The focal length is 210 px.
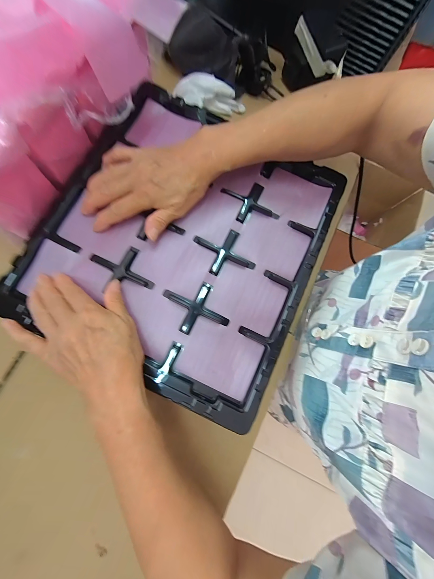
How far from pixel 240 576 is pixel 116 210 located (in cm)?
38.6

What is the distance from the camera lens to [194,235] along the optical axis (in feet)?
0.94

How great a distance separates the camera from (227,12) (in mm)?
370

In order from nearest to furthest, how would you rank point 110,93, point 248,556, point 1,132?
point 1,132 < point 248,556 < point 110,93

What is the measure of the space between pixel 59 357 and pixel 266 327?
228 mm

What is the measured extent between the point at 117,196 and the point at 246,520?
1.11 m

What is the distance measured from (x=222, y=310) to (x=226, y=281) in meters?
0.04

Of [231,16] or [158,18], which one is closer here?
[158,18]

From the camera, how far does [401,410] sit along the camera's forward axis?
0.511 ft

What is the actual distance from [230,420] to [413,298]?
21.5cm

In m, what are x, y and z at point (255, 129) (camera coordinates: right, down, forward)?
(0.043, -0.181, 0.243)

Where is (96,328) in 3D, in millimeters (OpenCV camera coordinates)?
(-122, 40, 217)

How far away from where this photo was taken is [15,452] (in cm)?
25.7

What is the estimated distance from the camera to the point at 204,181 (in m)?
0.26

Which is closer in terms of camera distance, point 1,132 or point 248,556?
point 1,132

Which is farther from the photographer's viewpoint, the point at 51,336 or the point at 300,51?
the point at 300,51

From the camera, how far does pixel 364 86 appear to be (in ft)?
0.77

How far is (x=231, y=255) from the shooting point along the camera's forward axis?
284mm

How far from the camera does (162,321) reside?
26.4 cm

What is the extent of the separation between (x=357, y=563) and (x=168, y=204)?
0.36 meters

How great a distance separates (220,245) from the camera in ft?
0.94

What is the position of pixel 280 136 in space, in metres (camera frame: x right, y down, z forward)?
(0.074, -0.178, 0.248)

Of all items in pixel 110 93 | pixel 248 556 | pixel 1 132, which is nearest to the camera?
pixel 1 132
